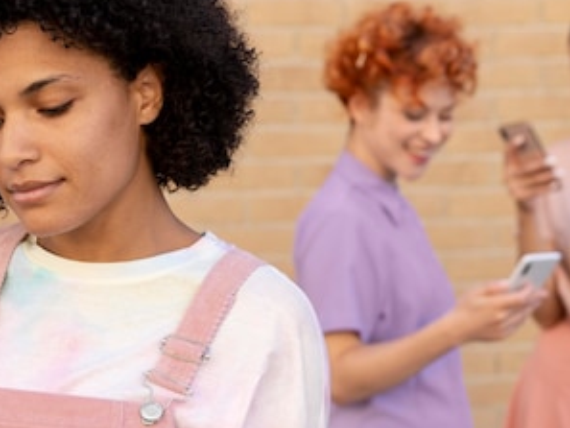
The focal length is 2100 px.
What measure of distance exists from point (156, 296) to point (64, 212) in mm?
144

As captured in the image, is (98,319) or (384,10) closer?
(98,319)

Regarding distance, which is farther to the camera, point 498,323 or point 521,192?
point 521,192

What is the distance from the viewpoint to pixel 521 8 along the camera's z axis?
6.47m

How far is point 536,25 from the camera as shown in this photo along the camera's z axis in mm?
6491

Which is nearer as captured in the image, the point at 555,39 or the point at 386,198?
the point at 386,198

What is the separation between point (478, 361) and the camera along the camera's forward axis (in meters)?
6.47

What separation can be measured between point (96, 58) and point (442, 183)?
4053 millimetres

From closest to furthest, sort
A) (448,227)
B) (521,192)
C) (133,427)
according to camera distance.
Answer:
(133,427)
(521,192)
(448,227)

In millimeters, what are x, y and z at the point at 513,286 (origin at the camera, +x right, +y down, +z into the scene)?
(474, 152, 4376)

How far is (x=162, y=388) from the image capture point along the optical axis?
2309 millimetres

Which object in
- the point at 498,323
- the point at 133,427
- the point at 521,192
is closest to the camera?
the point at 133,427

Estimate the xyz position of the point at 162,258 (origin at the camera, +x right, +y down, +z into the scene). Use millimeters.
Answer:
(-144, 52, 2449)

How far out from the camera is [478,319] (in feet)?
13.8

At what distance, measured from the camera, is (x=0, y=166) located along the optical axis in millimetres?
2368

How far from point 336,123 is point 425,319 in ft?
6.55

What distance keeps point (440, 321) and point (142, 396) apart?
6.30ft

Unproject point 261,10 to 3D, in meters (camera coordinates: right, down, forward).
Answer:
(-0.07, -0.61, 6.25)

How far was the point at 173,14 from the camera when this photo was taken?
2.48 metres

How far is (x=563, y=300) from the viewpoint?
5284 mm

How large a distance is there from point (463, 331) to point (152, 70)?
1791 mm

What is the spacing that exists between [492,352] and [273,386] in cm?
419

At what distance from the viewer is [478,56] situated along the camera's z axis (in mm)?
6410
